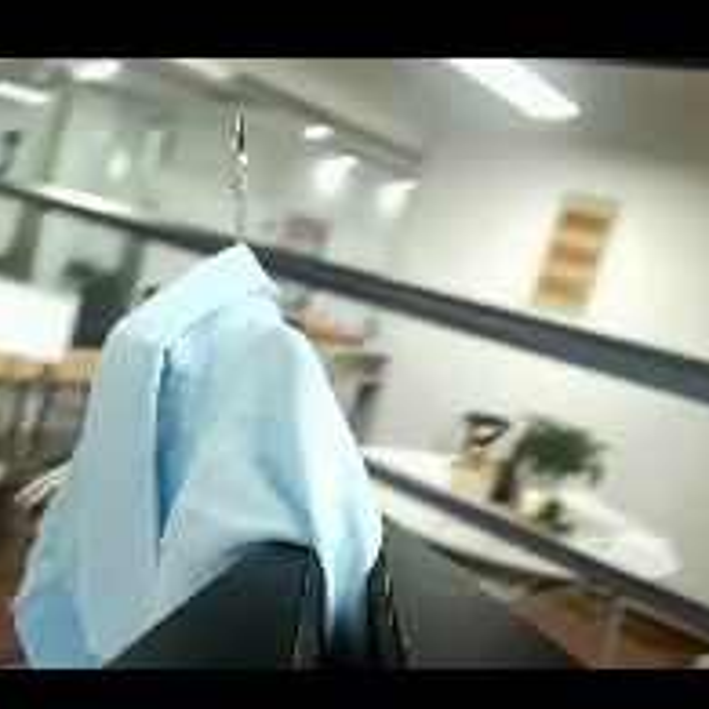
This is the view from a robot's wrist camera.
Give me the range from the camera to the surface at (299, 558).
It's 14.2 centimetres away.
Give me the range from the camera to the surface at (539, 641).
It's 11.2 centimetres away.
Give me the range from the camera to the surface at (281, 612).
It's 12.3 centimetres away.
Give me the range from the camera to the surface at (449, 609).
It's 12.0 centimetres away.
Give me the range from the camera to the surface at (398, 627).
It's 12.9 centimetres away.
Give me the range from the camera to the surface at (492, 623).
It's 11.6 centimetres away.
